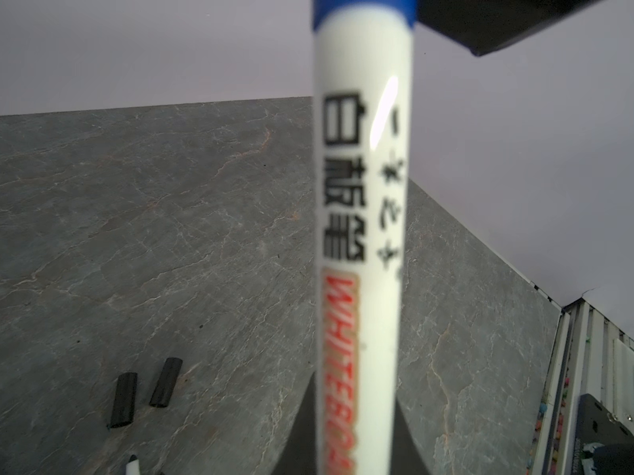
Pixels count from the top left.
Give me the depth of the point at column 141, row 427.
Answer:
226 mm
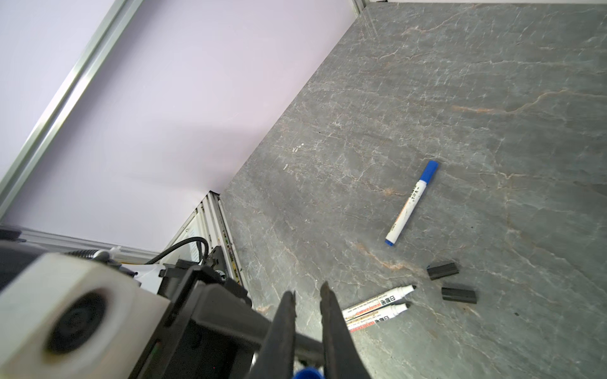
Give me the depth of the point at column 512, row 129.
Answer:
294 mm
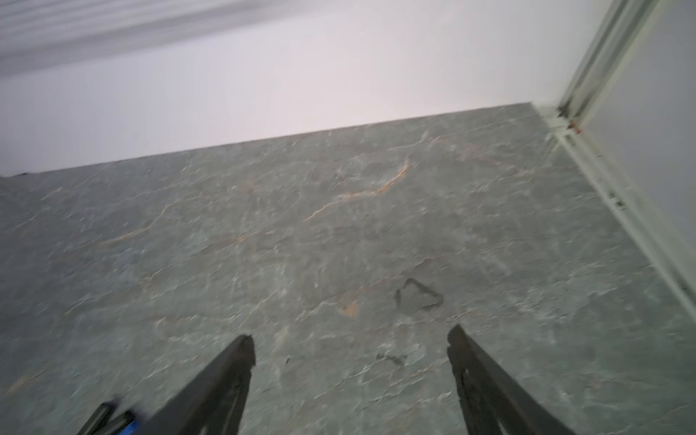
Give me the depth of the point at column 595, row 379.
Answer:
200 mm
